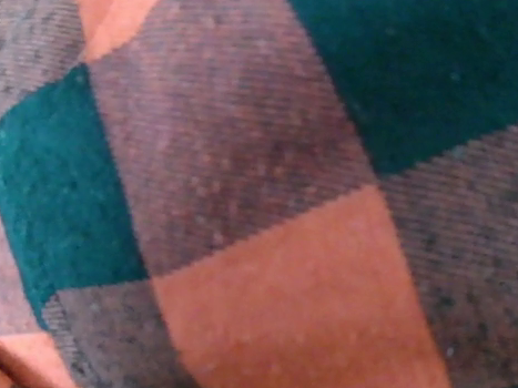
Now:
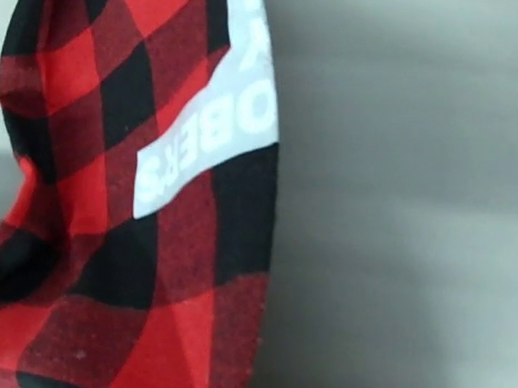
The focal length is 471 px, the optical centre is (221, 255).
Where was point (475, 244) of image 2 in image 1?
out of view
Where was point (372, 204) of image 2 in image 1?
out of view
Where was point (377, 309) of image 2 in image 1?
out of view
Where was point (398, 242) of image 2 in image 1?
out of view
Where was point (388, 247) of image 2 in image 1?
out of view
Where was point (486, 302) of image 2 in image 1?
out of view
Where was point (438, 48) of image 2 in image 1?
out of view
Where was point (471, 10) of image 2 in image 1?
out of view
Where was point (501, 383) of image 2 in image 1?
out of view
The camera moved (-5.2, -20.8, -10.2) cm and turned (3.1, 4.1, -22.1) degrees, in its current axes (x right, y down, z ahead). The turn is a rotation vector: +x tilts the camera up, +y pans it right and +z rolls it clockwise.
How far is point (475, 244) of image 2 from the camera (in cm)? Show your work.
Match in image 1: out of view, so can't triangulate
Estimated depth ≈ 14.8 cm
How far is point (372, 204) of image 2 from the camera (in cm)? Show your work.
Match in image 1: out of view, so can't triangulate
Estimated depth ≈ 16.3 cm
